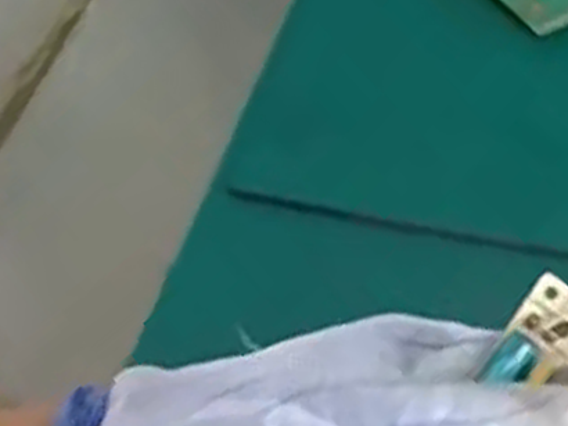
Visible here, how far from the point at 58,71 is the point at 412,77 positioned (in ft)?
4.25

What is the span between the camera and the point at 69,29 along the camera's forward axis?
1819 mm

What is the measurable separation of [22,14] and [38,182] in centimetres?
36.7

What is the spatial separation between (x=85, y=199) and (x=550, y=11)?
1.17m

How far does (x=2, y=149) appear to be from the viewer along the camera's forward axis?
1.65m

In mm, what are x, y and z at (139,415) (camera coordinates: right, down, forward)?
(-36, 51, 283)

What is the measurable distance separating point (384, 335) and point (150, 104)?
1.50 m

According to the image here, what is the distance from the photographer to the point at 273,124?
1.650ft

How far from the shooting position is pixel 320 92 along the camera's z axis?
1.685 feet

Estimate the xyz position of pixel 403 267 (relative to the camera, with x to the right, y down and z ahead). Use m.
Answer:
(0.050, 0.022, 0.465)

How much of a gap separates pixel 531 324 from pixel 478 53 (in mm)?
289

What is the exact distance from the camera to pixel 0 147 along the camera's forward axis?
65.14 inches

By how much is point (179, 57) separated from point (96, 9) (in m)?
0.18

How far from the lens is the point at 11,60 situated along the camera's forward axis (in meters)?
1.77

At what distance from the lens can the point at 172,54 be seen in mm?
1816

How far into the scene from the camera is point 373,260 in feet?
1.52

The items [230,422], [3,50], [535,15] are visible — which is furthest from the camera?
[3,50]

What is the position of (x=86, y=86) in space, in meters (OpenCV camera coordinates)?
(-0.315, -0.201, 1.754)

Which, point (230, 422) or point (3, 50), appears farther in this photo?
point (3, 50)

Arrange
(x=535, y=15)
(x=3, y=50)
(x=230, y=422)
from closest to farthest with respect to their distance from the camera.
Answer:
(x=230, y=422) → (x=535, y=15) → (x=3, y=50)

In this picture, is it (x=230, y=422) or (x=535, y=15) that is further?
(x=535, y=15)

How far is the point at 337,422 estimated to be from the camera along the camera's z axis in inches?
10.24
